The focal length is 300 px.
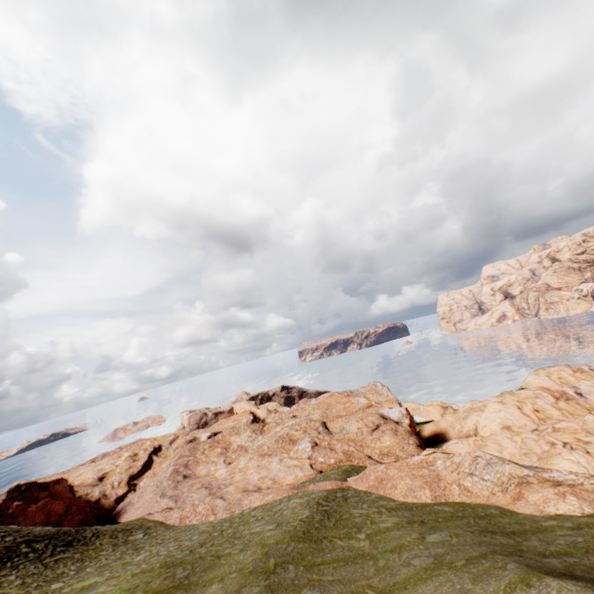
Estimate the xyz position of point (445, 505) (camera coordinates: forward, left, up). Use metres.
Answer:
(19.14, -9.54, -13.43)

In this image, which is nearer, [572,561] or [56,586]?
[572,561]

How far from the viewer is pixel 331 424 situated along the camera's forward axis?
46438mm

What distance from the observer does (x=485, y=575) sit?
959 centimetres

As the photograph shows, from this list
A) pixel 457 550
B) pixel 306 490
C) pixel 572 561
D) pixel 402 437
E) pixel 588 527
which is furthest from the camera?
pixel 402 437

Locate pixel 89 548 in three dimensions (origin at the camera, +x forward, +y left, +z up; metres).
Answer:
(23.81, 16.63, -20.20)

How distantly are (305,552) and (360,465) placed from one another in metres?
20.9

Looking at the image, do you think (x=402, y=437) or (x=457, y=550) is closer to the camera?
(x=457, y=550)

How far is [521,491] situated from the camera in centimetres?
1780

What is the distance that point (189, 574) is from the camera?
626 inches

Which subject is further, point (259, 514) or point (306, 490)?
point (306, 490)

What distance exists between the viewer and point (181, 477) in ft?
138

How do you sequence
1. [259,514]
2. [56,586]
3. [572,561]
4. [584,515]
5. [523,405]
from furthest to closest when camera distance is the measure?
[523,405] > [259,514] > [56,586] > [584,515] > [572,561]

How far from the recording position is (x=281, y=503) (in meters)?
25.6

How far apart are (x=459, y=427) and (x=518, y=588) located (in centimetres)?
4231

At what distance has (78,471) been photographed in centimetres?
6206

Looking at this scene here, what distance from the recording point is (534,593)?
762cm

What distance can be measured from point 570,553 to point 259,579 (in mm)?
12444

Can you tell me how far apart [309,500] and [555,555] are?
17642mm

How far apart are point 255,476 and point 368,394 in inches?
1909

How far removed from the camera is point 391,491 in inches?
907

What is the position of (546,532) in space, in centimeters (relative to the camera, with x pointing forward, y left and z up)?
(1334, -1119, -1056)

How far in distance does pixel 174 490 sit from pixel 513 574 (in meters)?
39.6
